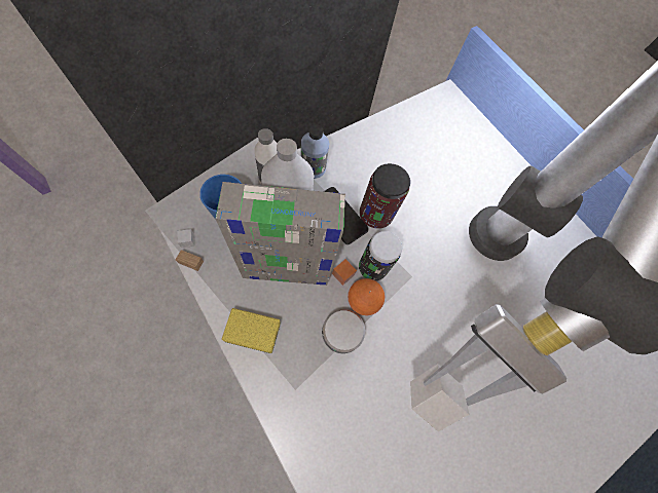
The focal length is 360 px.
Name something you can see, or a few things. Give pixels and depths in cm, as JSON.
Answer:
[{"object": "jar", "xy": [380, 256], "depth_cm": 67.8}, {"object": "bottle", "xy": [316, 150], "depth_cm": 78.5}, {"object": "block", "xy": [189, 260], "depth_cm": 75.0}, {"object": "can", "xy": [343, 331], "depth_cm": 71.3}]

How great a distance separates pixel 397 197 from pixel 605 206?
0.520 metres

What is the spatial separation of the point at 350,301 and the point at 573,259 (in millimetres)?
390

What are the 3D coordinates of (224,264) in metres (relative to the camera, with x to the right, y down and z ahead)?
(-0.225, 0.039, 0.779)

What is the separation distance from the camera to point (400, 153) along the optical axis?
36.74 inches

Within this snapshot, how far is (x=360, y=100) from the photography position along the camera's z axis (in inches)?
56.03

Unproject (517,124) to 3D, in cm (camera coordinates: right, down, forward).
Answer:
(48.7, -31.4, 93.1)

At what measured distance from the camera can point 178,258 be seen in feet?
2.460

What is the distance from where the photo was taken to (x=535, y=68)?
227.9cm

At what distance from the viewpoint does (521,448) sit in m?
0.696

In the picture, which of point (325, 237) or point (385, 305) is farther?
point (385, 305)

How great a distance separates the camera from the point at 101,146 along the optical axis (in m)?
1.795

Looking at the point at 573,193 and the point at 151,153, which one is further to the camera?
the point at 151,153

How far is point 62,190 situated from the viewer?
168.9cm

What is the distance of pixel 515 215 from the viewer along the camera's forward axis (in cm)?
70.7

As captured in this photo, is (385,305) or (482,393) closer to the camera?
(482,393)

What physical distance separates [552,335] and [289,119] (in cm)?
108.4

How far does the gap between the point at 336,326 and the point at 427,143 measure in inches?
21.64
